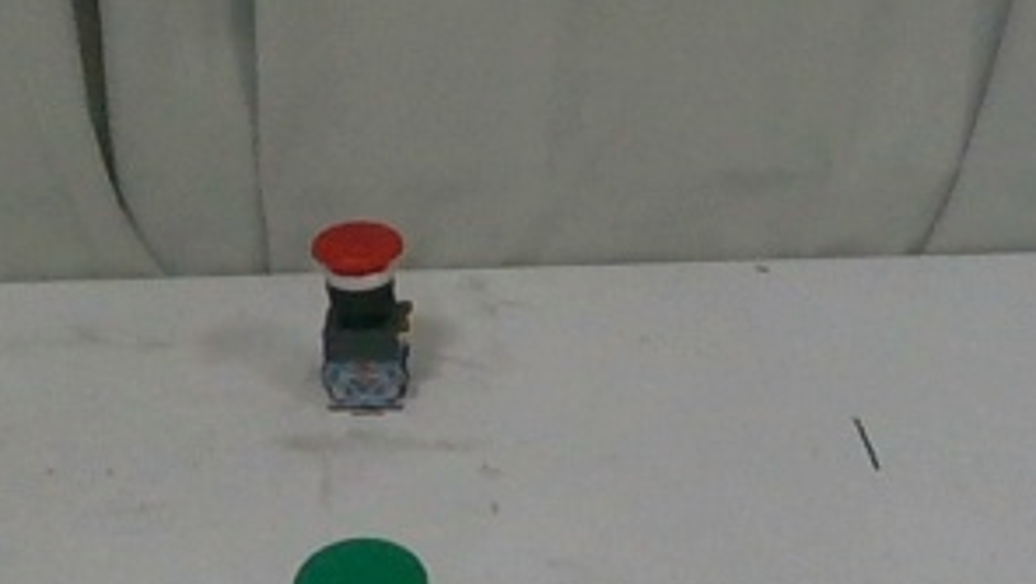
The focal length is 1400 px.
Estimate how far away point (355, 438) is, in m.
0.582
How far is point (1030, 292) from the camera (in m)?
0.676
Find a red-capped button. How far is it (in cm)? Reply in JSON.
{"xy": [355, 250], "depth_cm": 57.1}
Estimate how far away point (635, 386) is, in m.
0.611
